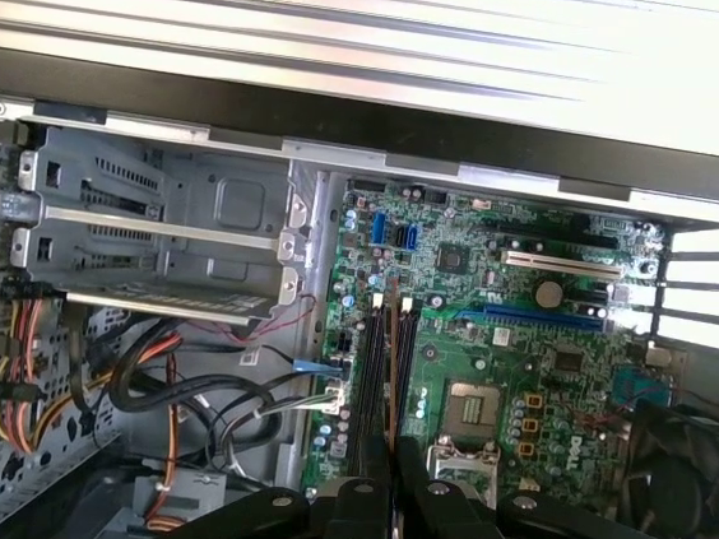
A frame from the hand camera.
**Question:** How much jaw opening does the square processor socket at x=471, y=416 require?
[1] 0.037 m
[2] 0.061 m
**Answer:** 1

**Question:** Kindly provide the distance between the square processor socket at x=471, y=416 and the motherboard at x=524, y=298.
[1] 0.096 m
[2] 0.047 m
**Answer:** 1

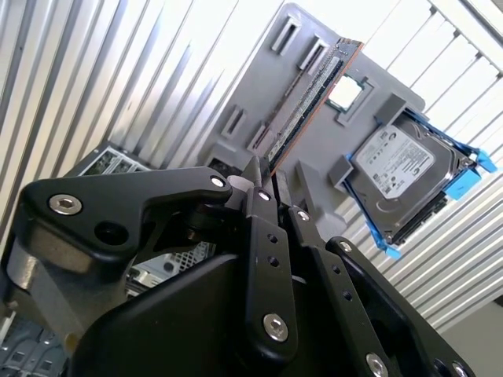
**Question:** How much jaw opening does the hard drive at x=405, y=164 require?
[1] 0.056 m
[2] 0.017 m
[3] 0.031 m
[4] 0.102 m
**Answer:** 4

